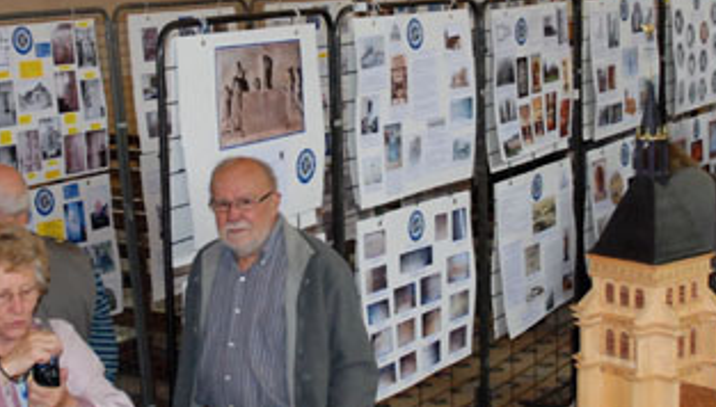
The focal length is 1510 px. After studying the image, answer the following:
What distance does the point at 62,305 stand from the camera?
4.50m

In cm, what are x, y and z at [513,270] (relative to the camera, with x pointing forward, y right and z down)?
(602, 62, 27)

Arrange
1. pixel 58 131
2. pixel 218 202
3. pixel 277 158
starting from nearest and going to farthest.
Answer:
pixel 218 202 < pixel 277 158 < pixel 58 131

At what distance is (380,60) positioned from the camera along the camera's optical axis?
516cm

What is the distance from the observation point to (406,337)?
17.9 ft

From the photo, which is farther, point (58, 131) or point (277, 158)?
point (58, 131)

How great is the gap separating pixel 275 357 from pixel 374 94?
4.65 ft

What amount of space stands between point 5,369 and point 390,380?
2254mm

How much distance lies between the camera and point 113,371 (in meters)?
4.42

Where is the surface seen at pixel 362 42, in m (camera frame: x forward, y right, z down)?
(5.06, 0.01, -0.54)

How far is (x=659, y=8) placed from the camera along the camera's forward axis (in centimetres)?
742

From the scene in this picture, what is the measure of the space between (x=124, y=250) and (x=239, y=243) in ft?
11.0

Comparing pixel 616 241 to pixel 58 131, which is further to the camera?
pixel 58 131

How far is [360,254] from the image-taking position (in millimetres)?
5144

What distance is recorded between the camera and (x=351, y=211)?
5395 millimetres

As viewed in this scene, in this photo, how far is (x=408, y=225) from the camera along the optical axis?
5.34 metres

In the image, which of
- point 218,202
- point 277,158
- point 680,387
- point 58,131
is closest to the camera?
point 680,387

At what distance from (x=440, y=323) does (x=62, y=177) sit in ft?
5.39

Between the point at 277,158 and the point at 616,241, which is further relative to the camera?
the point at 277,158

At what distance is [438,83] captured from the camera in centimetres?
551

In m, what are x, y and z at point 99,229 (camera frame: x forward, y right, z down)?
(6.24, -1.07, 0.11)

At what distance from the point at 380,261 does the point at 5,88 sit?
5.46ft

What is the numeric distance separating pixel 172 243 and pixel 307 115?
0.66 metres
